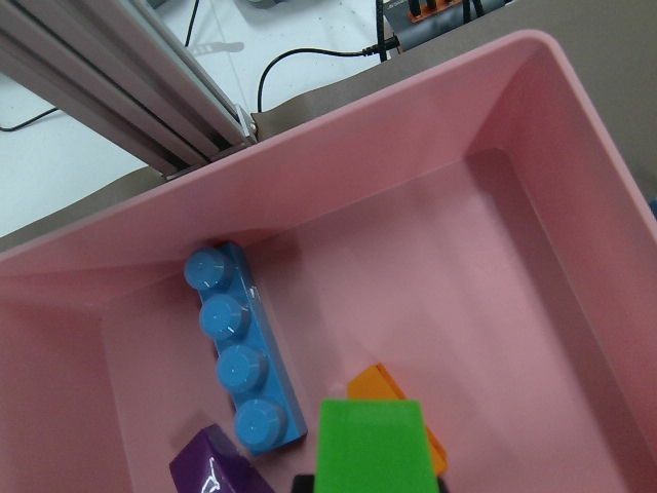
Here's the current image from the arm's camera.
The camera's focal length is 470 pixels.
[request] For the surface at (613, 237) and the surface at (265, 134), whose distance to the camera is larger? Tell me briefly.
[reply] That would be the surface at (265, 134).
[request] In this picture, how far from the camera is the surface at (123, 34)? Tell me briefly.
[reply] The surface at (123, 34) sits about 20.5 cm away.
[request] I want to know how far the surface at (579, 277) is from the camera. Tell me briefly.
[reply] Somewhere near 26.1 cm.
